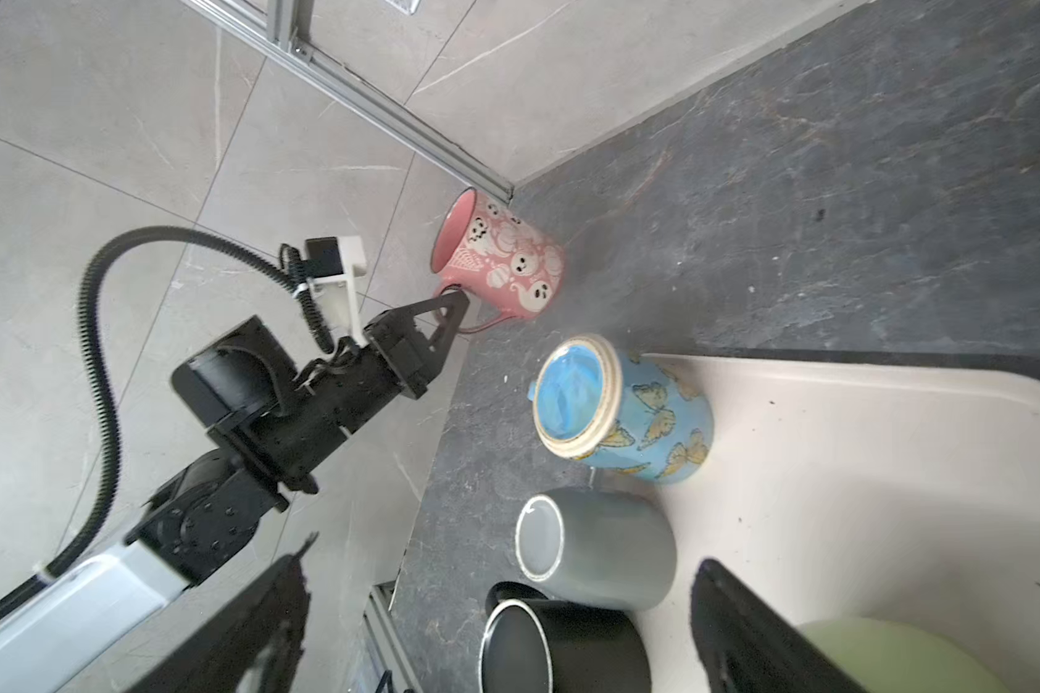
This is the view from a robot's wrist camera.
- the blue butterfly mug seen at 621,416 len: 5 inches
- width of the blue butterfly mug seen at 621,416 in scene: 3 inches
- the blue butterfly mug seen at 621,416 or the pink mug seen at 494,257 nearer camera: the blue butterfly mug
